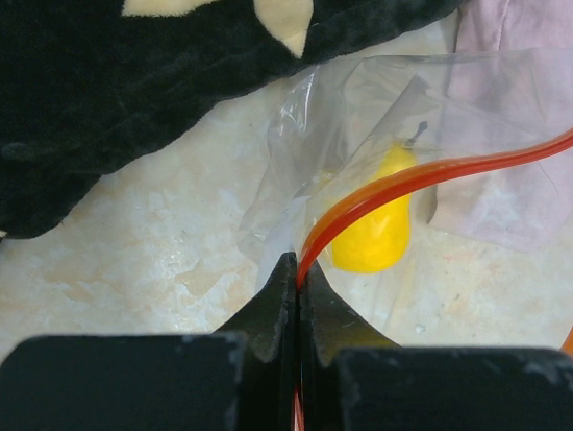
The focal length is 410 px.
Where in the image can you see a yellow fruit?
(373,229)

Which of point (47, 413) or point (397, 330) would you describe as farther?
point (397, 330)

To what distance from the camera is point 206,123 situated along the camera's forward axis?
359mm

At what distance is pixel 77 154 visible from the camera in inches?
11.37

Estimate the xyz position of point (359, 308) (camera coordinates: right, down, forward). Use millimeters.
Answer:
(65, 82, 359)

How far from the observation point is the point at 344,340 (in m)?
0.078

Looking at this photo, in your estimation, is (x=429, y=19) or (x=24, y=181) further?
(x=429, y=19)

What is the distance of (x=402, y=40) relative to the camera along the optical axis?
0.343 metres

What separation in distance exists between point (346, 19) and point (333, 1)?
0.69 inches

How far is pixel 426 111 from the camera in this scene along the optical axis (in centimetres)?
33.9

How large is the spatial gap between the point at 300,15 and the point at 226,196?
163mm

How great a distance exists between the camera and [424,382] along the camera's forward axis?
3.2cm

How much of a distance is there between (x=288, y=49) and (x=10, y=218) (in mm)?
231

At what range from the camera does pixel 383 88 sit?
1.134 feet

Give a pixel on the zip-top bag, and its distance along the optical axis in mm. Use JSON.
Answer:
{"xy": [376, 109], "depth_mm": 349}

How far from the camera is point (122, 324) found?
1.230 ft

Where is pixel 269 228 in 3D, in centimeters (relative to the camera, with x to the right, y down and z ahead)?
(-1.5, 1.1, 36.0)

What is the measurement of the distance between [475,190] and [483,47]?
0.368ft

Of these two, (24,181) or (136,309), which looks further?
(136,309)
